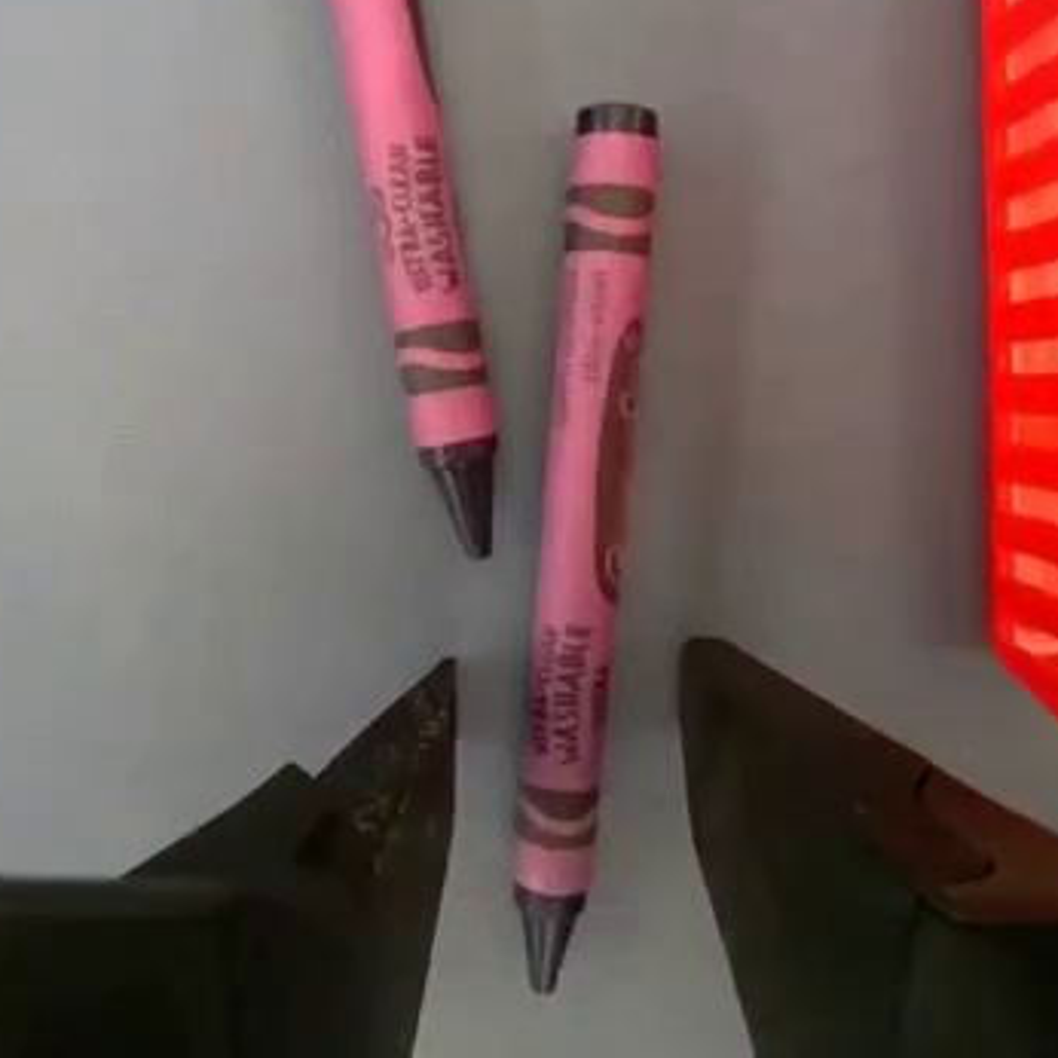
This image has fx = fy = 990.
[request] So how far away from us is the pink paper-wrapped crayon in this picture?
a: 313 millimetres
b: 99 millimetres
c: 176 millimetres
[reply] b: 99 millimetres
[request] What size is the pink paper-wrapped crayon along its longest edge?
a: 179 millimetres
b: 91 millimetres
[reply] b: 91 millimetres
